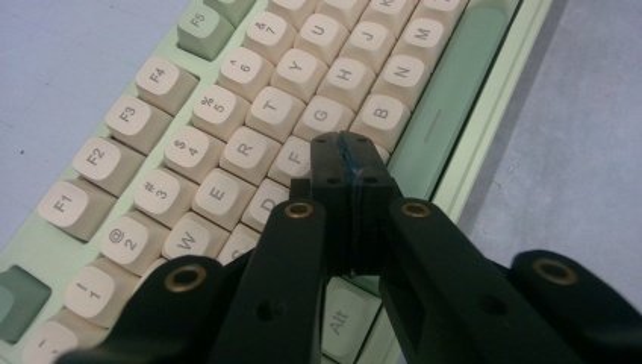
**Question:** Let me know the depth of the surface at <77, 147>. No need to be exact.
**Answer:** Somewhere near 17 centimetres.

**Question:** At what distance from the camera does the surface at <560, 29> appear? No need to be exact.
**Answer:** The depth is 15 centimetres.

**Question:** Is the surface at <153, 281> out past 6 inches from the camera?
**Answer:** No.

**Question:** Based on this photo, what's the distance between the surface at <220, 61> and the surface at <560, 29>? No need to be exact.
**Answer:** They're about 15 centimetres apart.

